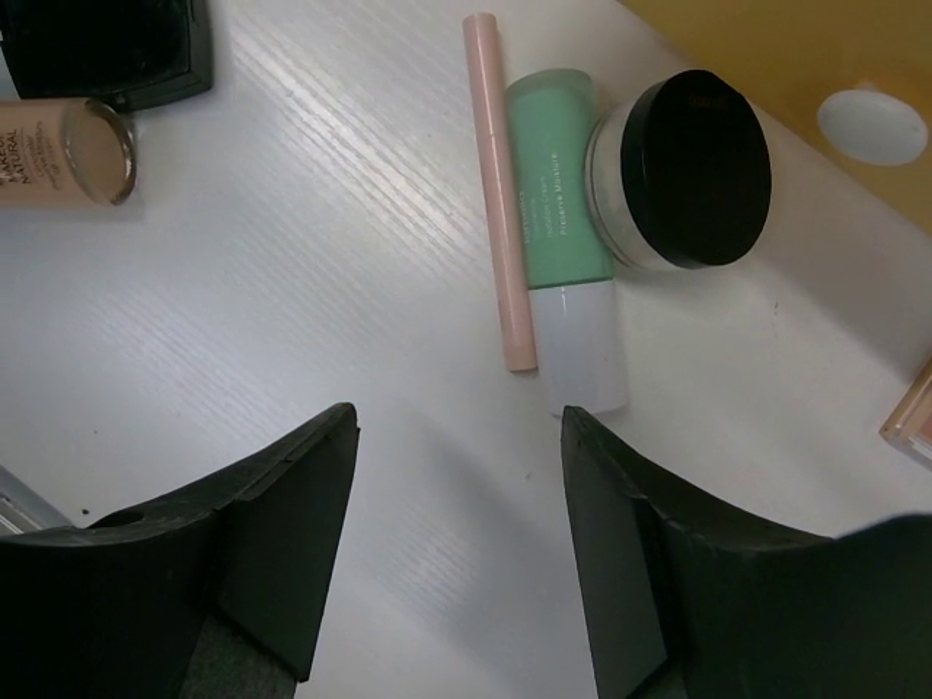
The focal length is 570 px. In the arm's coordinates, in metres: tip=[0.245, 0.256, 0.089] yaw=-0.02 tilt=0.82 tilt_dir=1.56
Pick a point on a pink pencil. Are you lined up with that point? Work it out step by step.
Pink pencil: pixel (481, 29)
Where the gripper would land, going straight down: (467, 384)
Error right in the image ≈ 0.005 m
Error up in the image ≈ 0.132 m
Image right, in the arm's axes = (cos(yaw), sin(yaw)) = (cos(-0.02), sin(-0.02)) = (1.000, -0.020)
Image up, in the arm's axes = (-sin(yaw), cos(yaw)) = (0.020, 1.000)
Move = error right * image right + error up * image up = 0.005 * (1.000, -0.020) + 0.132 * (0.020, 1.000) = (0.008, 0.132) m
New position = tip + move = (0.245, 0.256) + (0.008, 0.132) = (0.253, 0.388) m
Length of the move = sqrt(0.008^2 + 0.132^2) = 0.132 m
Lined up (within 0.02 m)? 0.132 >= 0.02, so no
